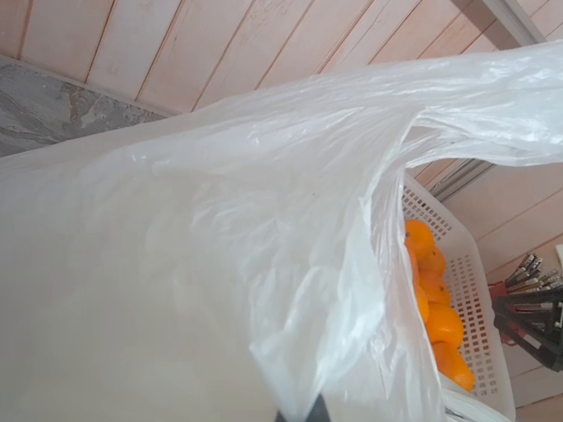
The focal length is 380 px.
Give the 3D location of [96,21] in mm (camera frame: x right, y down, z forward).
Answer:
(-212, -207, 446)

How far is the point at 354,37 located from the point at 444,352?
445 mm

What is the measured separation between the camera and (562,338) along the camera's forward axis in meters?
0.392

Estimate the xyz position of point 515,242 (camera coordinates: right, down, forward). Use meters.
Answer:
(0.488, 0.061, 0.753)

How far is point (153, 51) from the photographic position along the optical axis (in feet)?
1.614

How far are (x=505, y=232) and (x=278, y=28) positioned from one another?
613mm

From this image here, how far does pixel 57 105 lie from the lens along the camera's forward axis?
0.438 metres

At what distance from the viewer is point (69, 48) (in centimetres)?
46.3

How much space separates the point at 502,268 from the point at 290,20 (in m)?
0.634

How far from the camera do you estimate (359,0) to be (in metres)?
0.498

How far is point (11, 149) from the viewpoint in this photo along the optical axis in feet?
1.258

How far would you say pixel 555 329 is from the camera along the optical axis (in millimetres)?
406

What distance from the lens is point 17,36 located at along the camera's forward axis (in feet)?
1.440

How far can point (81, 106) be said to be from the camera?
0.456 metres

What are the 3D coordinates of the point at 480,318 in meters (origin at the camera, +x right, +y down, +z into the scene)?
(0.329, 0.165, 0.602)

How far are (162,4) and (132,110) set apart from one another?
0.422ft

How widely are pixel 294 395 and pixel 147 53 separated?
0.496 metres
